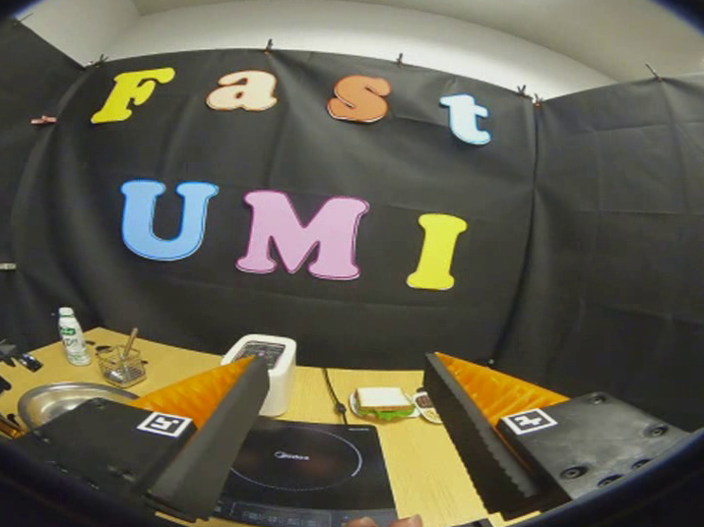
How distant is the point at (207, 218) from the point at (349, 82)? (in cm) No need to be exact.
65
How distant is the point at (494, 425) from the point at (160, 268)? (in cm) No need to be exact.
95
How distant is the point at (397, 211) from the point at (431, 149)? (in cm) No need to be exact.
25
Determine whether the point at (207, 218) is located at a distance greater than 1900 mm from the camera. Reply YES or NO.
NO
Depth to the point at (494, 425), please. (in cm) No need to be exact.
7
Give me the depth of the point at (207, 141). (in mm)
744
